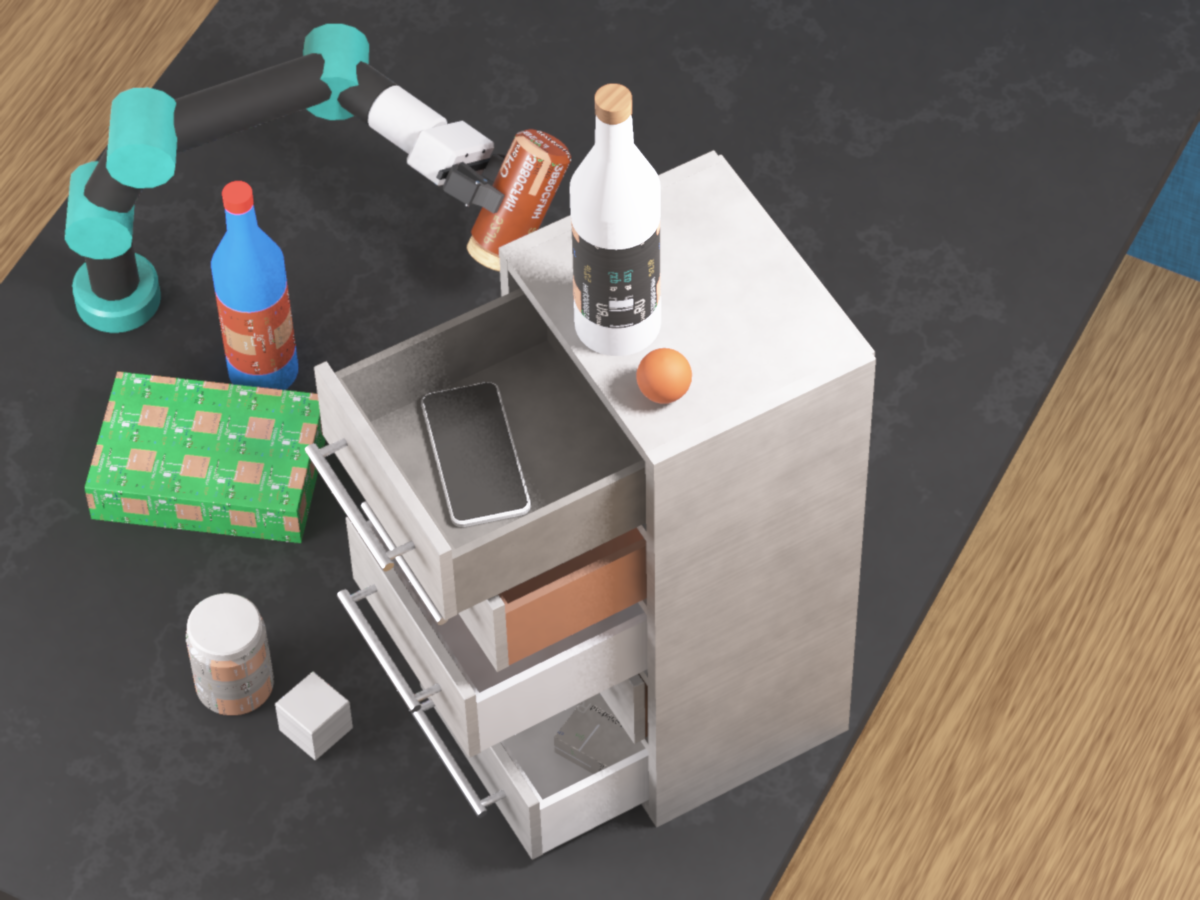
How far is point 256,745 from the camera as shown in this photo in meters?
3.76

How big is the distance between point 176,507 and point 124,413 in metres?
0.13

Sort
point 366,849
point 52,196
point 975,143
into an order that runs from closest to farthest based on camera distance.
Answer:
point 366,849
point 975,143
point 52,196

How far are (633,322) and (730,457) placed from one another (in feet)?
0.48

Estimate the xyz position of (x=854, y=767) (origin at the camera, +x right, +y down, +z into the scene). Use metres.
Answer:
(0.308, 0.385, 4.491)

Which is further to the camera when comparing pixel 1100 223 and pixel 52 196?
pixel 52 196

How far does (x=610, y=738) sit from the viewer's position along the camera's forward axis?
3704 mm

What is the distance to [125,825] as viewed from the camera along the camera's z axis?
3.71 m

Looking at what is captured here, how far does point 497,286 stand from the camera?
410.4cm

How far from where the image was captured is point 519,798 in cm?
359.9

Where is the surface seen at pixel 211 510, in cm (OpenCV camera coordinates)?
(-40.7, 6.3, 388.1)

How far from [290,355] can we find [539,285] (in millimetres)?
741

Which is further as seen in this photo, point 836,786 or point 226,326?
point 836,786

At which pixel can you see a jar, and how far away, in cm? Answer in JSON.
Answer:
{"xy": [522, 192], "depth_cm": 392.7}

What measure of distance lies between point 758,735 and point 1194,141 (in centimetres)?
138.1

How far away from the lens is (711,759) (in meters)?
3.65

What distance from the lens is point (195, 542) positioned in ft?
12.83

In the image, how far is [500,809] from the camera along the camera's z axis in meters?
3.69
